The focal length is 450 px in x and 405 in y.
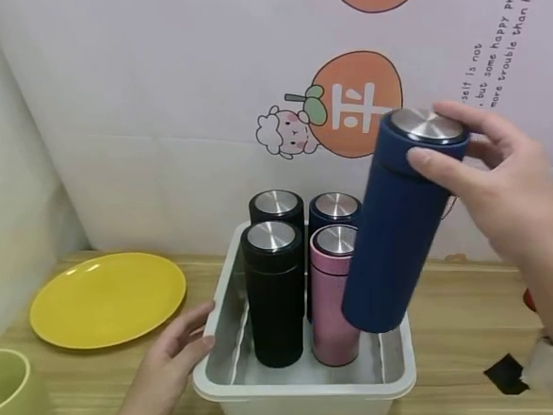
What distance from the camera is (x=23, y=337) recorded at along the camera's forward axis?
0.66 meters

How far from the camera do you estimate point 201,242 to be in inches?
30.90

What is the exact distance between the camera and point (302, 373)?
567 millimetres

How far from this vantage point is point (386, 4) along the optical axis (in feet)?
1.66

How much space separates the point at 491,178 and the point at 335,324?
351 mm

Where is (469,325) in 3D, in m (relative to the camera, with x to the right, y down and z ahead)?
(0.293, 0.201, 0.640)

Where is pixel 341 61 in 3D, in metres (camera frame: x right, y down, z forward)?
(0.081, -0.199, 0.562)

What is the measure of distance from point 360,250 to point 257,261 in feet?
0.50

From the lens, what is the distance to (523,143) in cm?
26.3

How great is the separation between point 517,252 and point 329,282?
0.892ft

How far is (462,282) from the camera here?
715 millimetres

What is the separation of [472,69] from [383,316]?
1.196 ft

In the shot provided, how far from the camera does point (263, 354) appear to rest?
584 mm

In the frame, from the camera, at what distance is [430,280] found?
73.0 cm

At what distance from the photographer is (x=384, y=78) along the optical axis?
0.57 meters

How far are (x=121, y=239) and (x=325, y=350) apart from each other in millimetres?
420

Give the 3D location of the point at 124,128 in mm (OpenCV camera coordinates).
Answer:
(-200, -117, 667)
